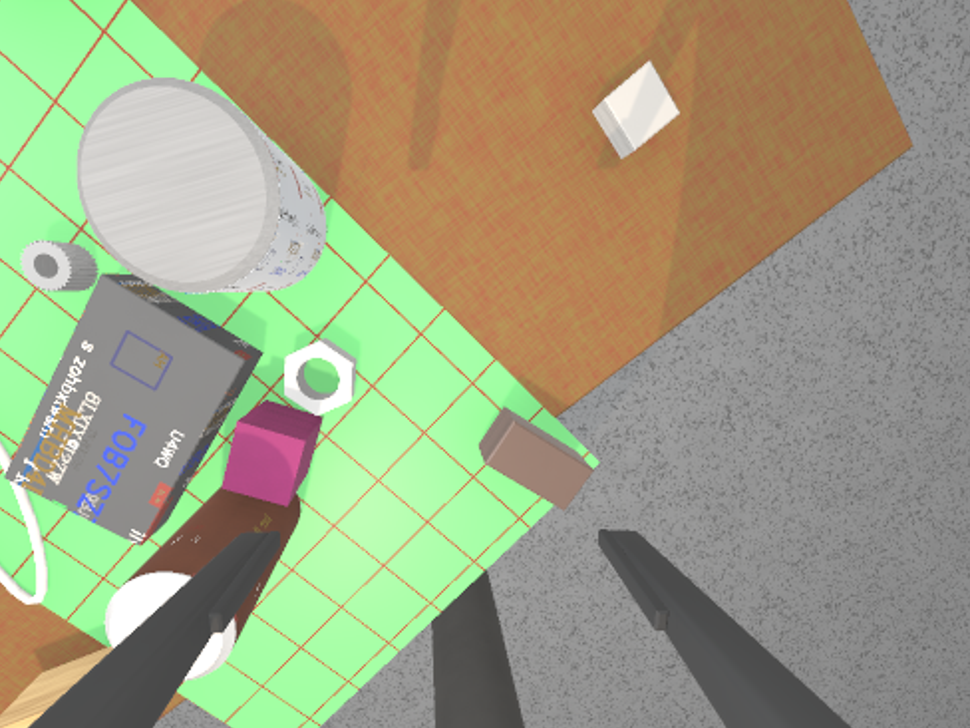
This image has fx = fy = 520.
### Vertically, in the tool's frame, how far is it from the tool tip's line to the can at pixel (195,191)? No need to be exact.
Just 10 cm up.

### Distance of the nut from the lens? No need to be exact.
I'd estimate 31 cm.

### In this wrist-cam shot, is the block at pixel (271,452) right of the fingers?
No

### my fingertips and the block at pixel (533,458), less than 10 cm apart?
No

### If the end effector should aim straight at the nut, what in-plane move is needed? No need to be exact.
8 cm to the left and 1 cm up, then it's aligned.

